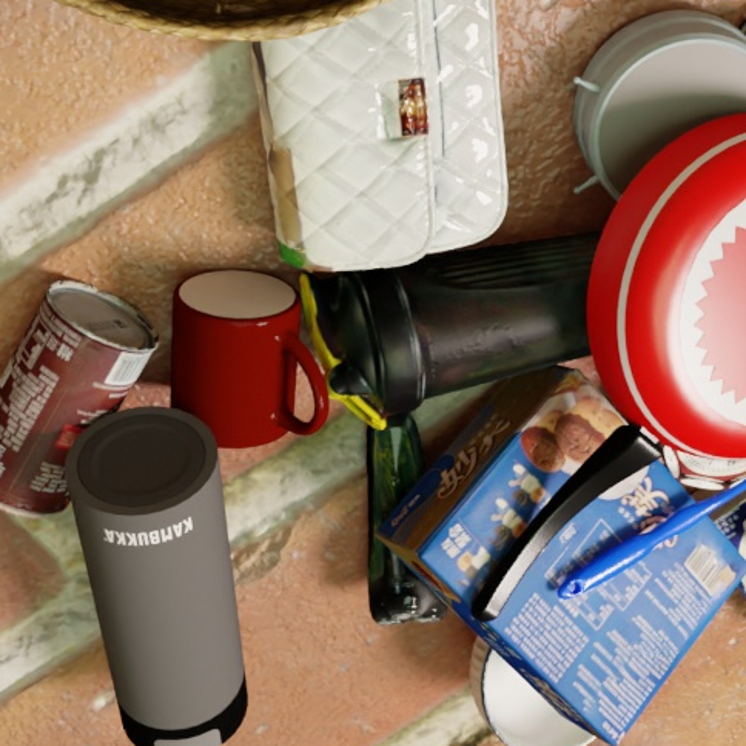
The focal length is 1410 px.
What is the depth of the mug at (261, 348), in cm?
82.3
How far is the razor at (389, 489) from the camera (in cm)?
91.9
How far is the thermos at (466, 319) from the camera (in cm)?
85.5
